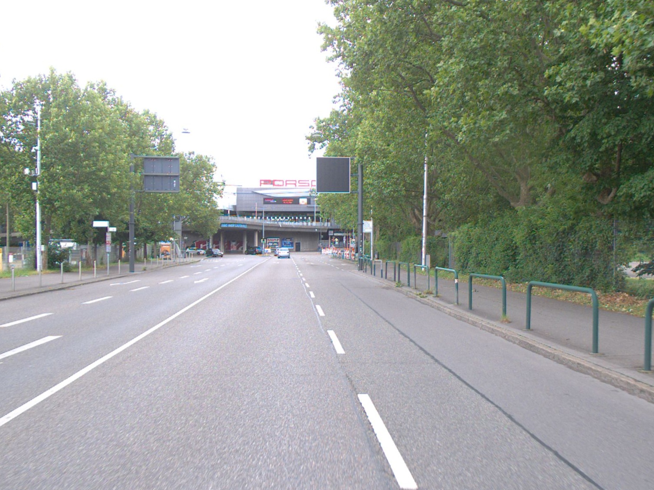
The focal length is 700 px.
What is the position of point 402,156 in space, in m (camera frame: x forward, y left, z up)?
(45.14, -4.87, 5.41)

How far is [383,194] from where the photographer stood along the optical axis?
5444 cm

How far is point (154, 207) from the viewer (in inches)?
2775

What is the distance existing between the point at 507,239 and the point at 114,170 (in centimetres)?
2367

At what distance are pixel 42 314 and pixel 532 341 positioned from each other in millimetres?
11954

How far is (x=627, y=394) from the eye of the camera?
303 inches

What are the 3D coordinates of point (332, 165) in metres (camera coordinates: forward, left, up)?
(49.22, -0.41, 5.28)

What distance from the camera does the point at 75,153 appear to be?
135ft

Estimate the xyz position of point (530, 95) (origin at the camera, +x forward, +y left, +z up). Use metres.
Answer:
(18.36, -5.35, 3.74)

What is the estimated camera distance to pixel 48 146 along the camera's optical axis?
1568 inches

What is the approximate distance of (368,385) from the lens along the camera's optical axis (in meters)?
8.09

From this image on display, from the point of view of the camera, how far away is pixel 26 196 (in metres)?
41.6

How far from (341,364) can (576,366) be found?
10.5ft

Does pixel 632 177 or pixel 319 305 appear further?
pixel 319 305

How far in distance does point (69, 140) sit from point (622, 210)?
1255 inches

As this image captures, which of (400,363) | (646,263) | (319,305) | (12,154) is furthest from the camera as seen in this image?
(12,154)

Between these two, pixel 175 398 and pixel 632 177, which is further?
pixel 632 177

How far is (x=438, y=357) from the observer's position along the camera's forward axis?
33.5 feet

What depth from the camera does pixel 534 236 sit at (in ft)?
83.9

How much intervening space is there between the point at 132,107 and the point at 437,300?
38.0 m

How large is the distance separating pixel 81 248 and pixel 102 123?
14.8m

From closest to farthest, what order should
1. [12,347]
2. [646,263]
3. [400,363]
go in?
[400,363], [12,347], [646,263]

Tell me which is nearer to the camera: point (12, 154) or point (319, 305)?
point (319, 305)
